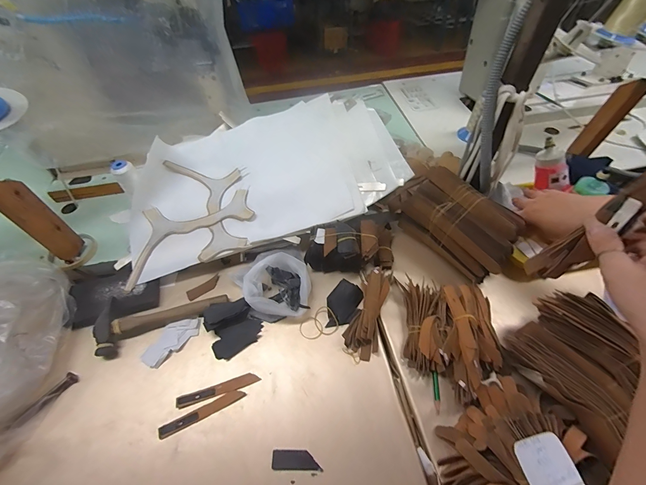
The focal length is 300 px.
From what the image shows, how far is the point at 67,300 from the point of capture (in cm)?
52.9

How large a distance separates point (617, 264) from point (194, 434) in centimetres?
53.4

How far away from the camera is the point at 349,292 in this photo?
1.775 feet

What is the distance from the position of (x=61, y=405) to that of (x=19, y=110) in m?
0.465

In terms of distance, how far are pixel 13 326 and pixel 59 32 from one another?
0.500 m

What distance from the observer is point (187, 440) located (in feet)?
1.396

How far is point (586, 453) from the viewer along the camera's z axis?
35.9 centimetres

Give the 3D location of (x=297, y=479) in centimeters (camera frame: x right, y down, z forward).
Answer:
(-3.3, 31.1, 39.5)

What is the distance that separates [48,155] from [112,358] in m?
0.466

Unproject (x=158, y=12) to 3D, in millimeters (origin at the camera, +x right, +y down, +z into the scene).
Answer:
(-302, -421, 551)

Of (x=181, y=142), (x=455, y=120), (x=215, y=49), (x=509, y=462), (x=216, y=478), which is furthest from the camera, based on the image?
(x=455, y=120)

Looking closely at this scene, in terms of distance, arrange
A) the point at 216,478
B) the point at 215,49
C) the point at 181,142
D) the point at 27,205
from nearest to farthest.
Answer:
the point at 216,478 < the point at 27,205 < the point at 215,49 < the point at 181,142

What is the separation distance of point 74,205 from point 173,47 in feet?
1.337

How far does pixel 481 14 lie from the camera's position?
740 millimetres

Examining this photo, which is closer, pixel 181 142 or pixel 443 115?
pixel 181 142

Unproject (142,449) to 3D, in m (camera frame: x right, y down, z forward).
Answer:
(-0.253, 0.290, 0.422)

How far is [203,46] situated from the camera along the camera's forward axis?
0.620m

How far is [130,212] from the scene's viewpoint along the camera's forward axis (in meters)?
0.619

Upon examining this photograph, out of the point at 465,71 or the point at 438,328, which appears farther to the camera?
the point at 465,71

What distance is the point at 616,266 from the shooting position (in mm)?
260

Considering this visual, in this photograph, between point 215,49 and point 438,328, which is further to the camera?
point 215,49

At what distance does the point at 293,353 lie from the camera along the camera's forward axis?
1.623 feet

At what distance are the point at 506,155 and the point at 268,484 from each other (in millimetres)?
596
